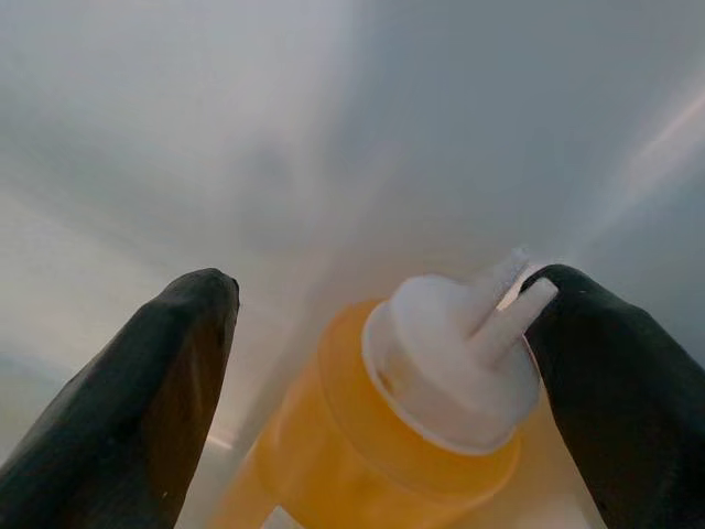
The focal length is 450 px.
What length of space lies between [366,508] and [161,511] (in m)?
0.03

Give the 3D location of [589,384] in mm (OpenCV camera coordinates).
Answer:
(40, 20, 74)

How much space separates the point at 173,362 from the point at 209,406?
0.062ft

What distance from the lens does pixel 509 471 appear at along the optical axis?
79mm

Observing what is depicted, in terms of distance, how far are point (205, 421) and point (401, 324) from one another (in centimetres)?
3.9

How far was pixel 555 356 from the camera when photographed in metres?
0.08

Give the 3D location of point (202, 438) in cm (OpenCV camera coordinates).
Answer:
(-2.6, 3.1, 7.7)

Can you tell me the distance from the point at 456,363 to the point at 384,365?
0.01m

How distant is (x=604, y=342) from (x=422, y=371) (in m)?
0.03

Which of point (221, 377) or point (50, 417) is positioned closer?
point (50, 417)

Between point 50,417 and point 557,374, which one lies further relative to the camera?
point 557,374

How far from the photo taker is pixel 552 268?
90mm

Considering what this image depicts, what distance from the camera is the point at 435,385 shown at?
0.235 ft

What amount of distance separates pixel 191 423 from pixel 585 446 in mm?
67

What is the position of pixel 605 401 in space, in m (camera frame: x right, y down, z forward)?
(0.041, 0.022, 0.071)

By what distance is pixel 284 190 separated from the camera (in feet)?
0.37

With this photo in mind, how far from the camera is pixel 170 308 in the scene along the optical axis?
0.07 metres

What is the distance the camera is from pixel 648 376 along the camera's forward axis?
2.50 inches

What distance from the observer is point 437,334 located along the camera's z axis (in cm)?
7.6

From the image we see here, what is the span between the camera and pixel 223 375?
0.08 metres
